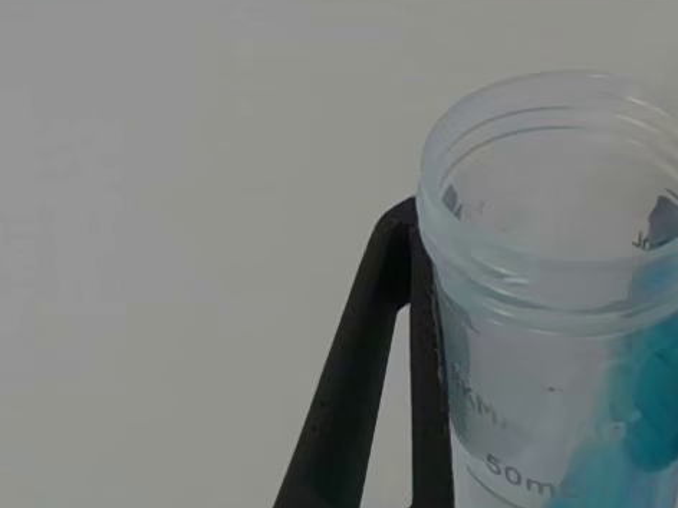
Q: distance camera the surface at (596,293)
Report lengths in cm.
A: 9.5 cm
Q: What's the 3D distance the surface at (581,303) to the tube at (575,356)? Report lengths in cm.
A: 0.7 cm
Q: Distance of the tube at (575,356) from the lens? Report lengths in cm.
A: 9.9 cm
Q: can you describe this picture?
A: a clear, open plastic container with printed markings and something blue at its right side sits next to a black gripper finger, against a plain pale grey background.
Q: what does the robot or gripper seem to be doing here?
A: handling a clear plastic container
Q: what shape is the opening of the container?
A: round
